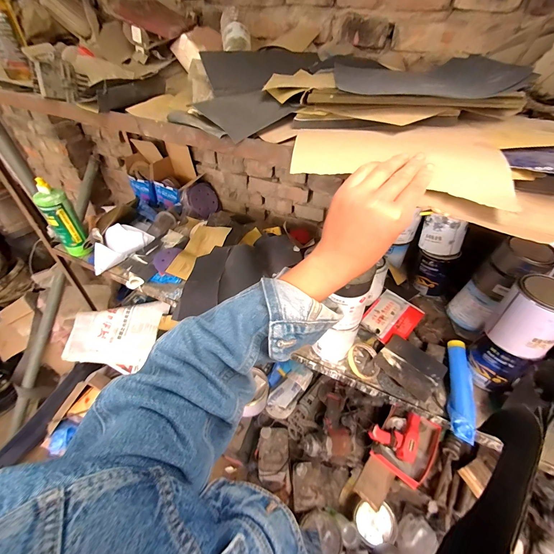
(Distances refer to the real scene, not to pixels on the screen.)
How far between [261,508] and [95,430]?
0.187 m

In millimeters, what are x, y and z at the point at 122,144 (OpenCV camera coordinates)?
(-707, -607, 1265)

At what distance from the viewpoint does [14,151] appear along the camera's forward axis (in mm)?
1554

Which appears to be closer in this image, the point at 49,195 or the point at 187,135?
the point at 187,135

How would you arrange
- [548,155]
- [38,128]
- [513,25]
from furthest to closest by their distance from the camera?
[38,128] > [513,25] > [548,155]

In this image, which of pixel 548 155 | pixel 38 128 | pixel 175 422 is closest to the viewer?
pixel 175 422

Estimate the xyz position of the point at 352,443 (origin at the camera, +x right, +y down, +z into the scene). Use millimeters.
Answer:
(254, 555, 924)

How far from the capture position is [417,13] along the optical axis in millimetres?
593

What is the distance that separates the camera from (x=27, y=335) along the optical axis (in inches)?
52.57

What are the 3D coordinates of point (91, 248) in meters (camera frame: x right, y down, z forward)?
(-0.617, -0.095, 0.922)

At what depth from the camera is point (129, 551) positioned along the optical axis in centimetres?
17.7

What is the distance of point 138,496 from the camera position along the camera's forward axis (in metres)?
0.206

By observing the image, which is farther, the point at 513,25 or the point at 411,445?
the point at 411,445

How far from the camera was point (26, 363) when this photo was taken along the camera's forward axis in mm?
1324

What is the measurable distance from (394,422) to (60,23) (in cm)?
147.6

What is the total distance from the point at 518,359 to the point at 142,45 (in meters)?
1.019

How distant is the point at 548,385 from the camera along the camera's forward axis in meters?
0.626

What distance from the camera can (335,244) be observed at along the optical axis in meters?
0.299

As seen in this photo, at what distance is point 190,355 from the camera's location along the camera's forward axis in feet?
1.059

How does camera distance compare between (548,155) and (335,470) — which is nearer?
(548,155)

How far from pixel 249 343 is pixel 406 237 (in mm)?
680

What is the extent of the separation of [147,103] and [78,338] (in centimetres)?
99.5

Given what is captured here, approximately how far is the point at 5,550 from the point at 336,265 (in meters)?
0.312
